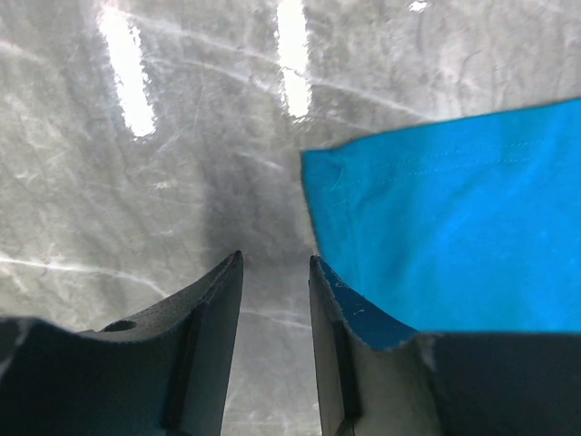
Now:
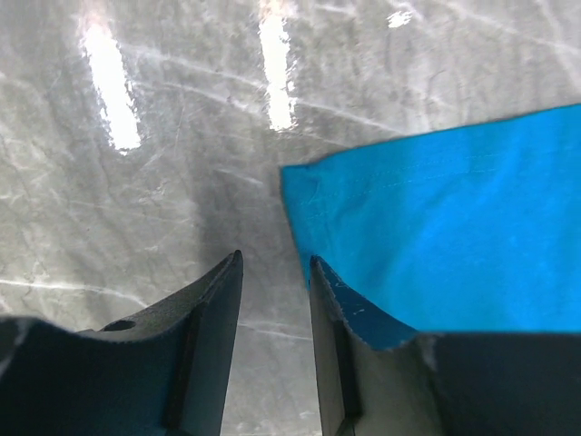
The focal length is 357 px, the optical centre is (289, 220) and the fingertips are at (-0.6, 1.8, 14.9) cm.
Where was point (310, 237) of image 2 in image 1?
[331, 225]
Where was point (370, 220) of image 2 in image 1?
[394, 209]
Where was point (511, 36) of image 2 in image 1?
[555, 15]
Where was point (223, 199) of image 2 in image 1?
[242, 183]
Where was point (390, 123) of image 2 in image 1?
[419, 107]
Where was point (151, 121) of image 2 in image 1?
[169, 100]
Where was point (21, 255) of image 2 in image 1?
[37, 236]
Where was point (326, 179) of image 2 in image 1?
[350, 165]
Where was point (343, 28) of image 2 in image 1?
[373, 4]
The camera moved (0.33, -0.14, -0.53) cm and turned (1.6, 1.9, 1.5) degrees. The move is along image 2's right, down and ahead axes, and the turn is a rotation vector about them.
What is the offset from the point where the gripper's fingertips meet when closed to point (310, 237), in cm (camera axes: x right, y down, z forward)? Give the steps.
In image 1: (331, 225)
Lens distortion: small
Corrected for the turn = (331, 225) rotated by (-1.6, -1.9, -1.5) degrees = (319, 234)
Shift in x = 319 - 310 = 9 px, too small to triangulate
Estimated depth ≈ 15.8 cm
Right of the camera = (x - centre x) * depth / focal length = (310 - 289) * 15.8 / 357 = 0.9 cm
Down from the camera = (y - centre y) * depth / focal length = (237 - 220) * 15.8 / 357 = 0.8 cm
Offset = (right, down, depth) - fingertips = (0.9, 0.8, 15.8) - (-0.6, 1.8, 14.9) = (1.5, -1.0, 0.9) cm
If I closed now, would that point be between the fingertips? maybe
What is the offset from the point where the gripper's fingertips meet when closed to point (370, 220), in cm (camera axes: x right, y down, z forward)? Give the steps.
In image 1: (394, 209)
Lens distortion: small
Corrected for the turn = (394, 209) rotated by (-1.6, -1.9, -1.5) degrees = (381, 216)
Shift in x = 381 - 370 = 11 px
Pixels from centre = 381 - 289 = 92 px
Depth = (focal length * move right - pixels from centre * move ahead) / shift = (357 * 0.33 - 92 * (-0.53)) / 11 = (117.81 - (-48.76)) / 11 = 166.57 / 11 = 15.1 cm
Right of the camera = (x - centre x) * depth / focal length = (370 - 289) * 15.1 / 357 = 3.4 cm
Down from the camera = (y - centre y) * depth / focal length = (220 - 220) * 15.1 / 357 = 0.0 cm
Offset = (right, down, depth) - fingertips = (3.4, 0.0, 15.1) - (-0.6, 1.8, 14.9) = (4.0, -1.8, 0.2) cm
If I closed now, would that point be between the fingertips? no
